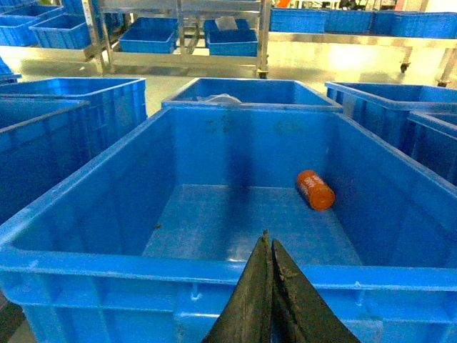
How wide is the orange cap at pixel (319, 194), for grasping purposes?

~1.7 inches

Which one's further back, the crate at pixel (116, 111) or the orange cap at pixel (319, 194)?

The crate

Distance from the crate at pixel (116, 111) to the orange cap at pixel (319, 194)?

~22.1 inches

